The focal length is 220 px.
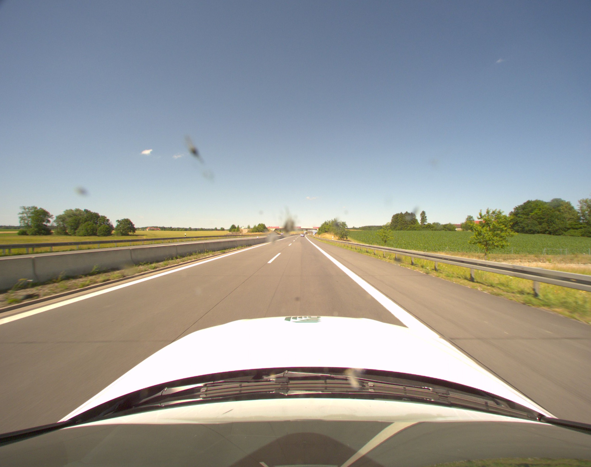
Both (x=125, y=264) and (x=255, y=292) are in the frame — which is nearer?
(x=255, y=292)

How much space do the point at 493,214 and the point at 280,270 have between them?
1935cm

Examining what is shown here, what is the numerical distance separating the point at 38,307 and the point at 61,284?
6.74 ft

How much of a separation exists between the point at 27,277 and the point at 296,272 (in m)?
7.91

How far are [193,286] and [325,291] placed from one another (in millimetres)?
3912

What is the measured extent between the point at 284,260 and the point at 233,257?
3.95 m

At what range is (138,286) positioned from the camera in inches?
261

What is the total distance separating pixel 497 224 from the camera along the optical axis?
57.2ft

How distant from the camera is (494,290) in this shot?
568 cm

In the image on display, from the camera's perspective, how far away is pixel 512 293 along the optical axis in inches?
209

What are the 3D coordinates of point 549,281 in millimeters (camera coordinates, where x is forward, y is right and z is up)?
(4740, 5359, -1031)

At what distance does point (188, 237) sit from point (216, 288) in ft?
119

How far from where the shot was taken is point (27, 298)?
17.2 ft

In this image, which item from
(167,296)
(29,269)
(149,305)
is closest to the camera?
(149,305)

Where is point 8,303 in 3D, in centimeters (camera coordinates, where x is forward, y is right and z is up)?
(492, -647, -157)

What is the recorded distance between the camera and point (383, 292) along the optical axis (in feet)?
18.6

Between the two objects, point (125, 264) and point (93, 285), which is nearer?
point (93, 285)

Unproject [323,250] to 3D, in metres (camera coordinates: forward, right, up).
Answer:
(20.60, 2.25, -1.69)

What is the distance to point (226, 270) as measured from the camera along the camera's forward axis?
30.5 ft

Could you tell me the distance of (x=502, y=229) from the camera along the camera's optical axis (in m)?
17.4

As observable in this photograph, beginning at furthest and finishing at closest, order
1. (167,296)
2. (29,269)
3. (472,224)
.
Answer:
(472,224)
(29,269)
(167,296)

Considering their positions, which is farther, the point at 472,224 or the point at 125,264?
the point at 472,224

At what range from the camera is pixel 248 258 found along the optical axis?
1376 centimetres
